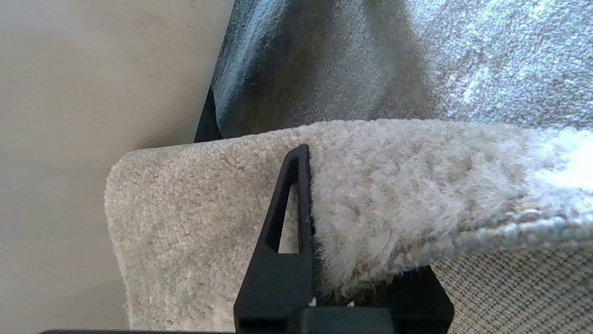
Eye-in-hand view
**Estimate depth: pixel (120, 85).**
It's 20.5 centimetres away.

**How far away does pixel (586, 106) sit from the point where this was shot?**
That's 23.0 centimetres.

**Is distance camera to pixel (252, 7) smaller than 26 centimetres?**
no

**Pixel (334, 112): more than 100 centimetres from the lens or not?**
no

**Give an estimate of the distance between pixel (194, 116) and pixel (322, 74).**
Around 20.2 centimetres.

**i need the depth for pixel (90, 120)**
It's roughly 21.1 centimetres from the lens.

